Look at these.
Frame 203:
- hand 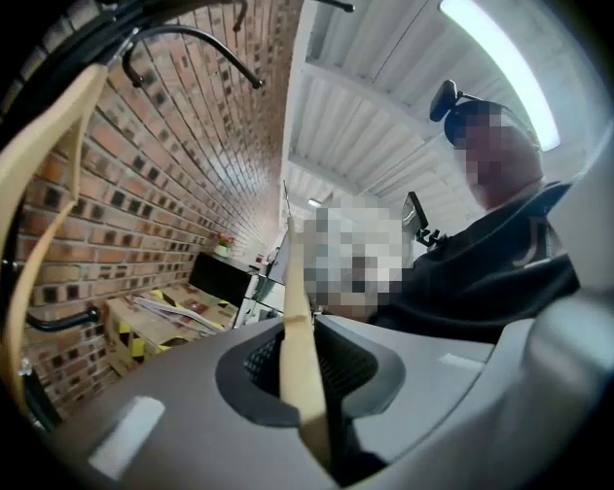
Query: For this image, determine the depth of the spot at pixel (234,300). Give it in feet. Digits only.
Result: 2.8
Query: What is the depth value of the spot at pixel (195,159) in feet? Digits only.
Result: 1.6
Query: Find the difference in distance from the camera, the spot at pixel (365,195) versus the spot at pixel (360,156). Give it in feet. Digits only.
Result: 2.1
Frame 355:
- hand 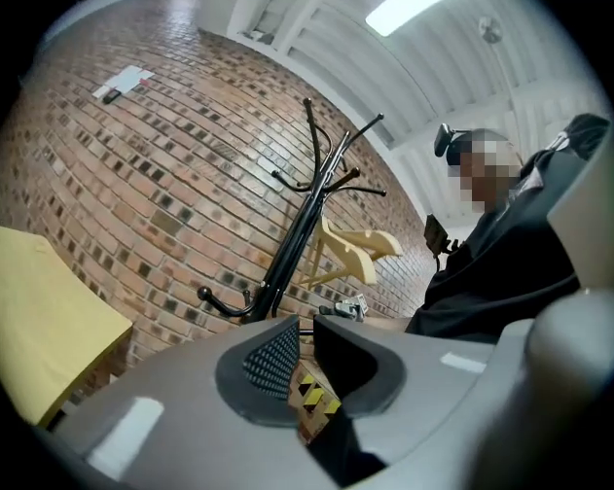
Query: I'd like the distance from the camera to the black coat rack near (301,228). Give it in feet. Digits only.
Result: 1.1
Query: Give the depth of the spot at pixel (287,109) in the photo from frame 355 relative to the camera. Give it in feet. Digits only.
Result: 2.2
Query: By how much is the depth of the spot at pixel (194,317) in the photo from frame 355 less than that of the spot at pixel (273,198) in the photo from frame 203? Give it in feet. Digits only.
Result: 6.9
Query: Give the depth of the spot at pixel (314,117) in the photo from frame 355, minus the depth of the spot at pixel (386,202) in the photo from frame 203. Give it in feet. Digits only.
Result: -5.6
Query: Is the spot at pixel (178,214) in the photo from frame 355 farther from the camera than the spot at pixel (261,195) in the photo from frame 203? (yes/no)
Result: no
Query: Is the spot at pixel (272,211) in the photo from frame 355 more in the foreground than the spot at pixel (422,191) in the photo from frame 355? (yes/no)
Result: yes
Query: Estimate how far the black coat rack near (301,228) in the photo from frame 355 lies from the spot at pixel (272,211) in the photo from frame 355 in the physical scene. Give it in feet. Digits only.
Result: 1.0
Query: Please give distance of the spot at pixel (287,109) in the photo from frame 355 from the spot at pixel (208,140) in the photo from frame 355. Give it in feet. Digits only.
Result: 1.6
